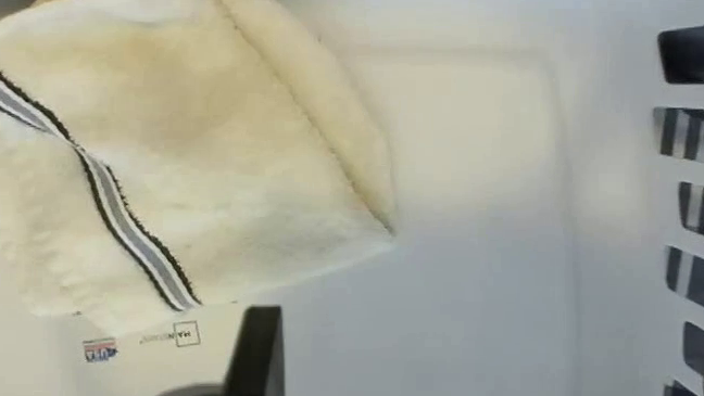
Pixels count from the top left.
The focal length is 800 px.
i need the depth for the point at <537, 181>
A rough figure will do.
~381 millimeters
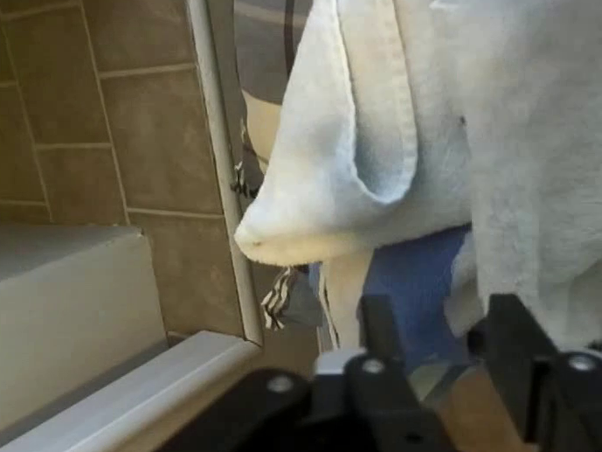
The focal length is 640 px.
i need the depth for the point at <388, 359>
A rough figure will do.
~128 millimeters
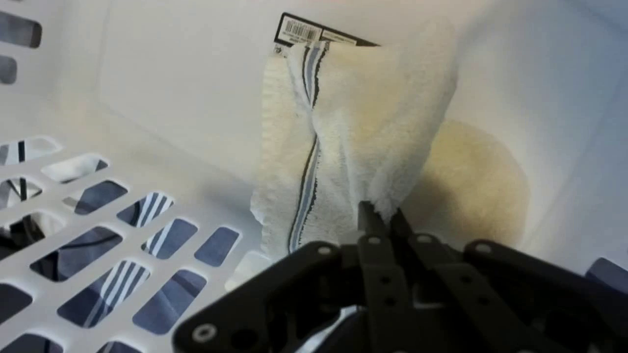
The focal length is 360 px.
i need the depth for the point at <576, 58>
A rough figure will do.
~263 millimeters
